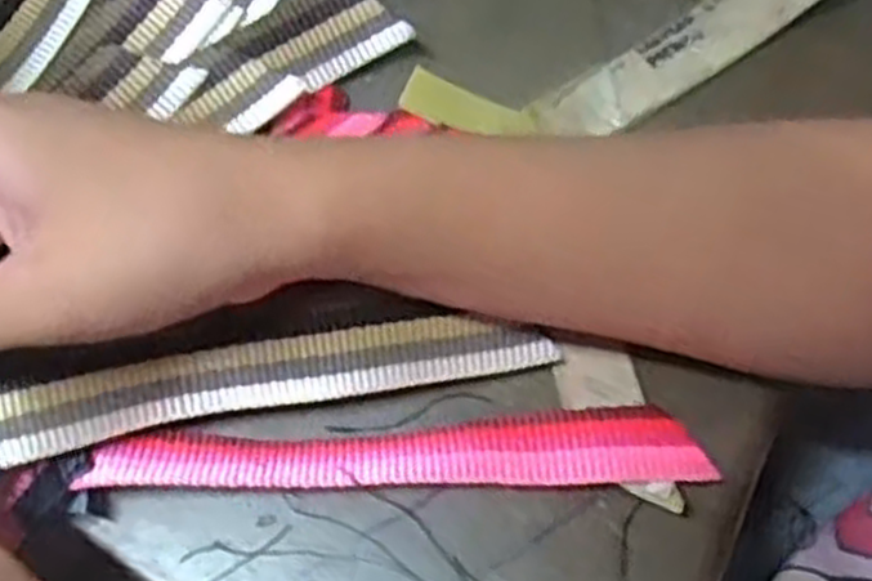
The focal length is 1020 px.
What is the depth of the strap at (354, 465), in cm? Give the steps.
Opposite edges: (75, 465), (710, 456)
Actual size ≈ 19.1 cm
Size in the image = √((710 - 75)² + (465 - 456)²) = 635 px
Depth = focal length × actual size / size in the image = 1020 × 19.1 / 635 = 30.7 cm
